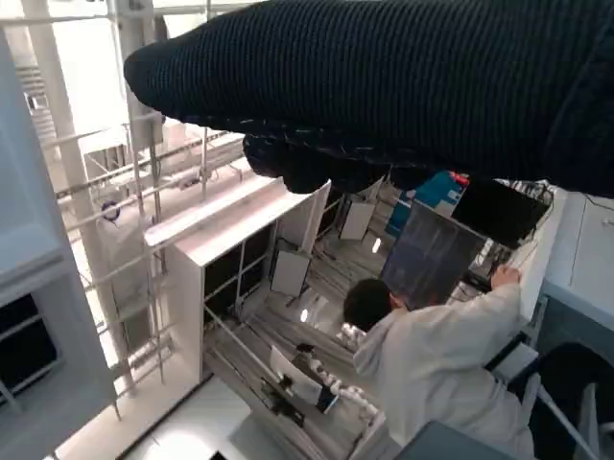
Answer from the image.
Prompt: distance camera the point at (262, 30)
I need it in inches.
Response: around 3in

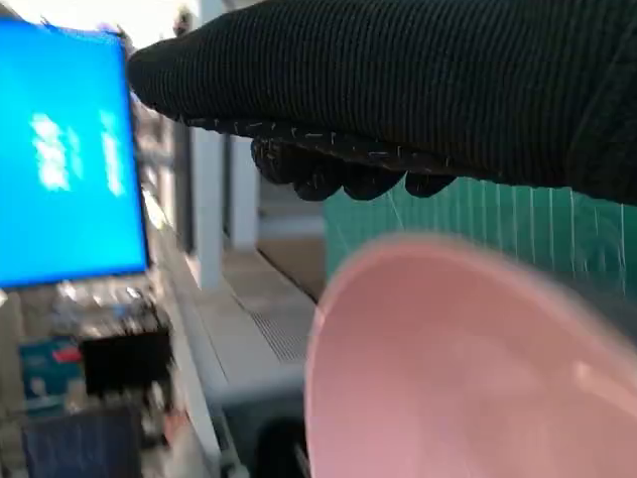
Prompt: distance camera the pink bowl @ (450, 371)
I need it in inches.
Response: around 7in

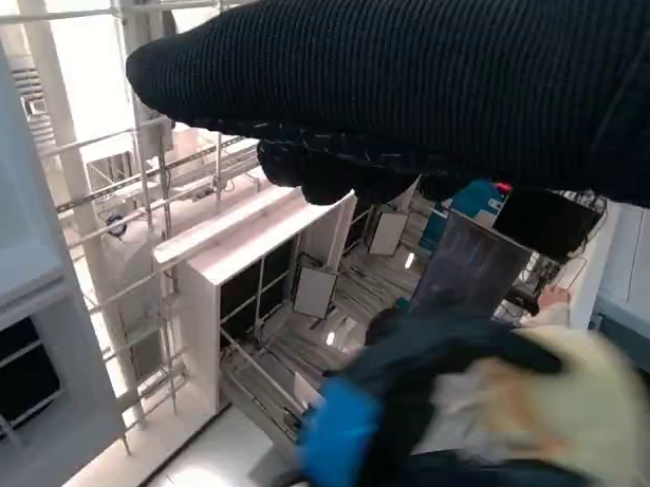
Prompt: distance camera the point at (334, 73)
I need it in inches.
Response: around 3in

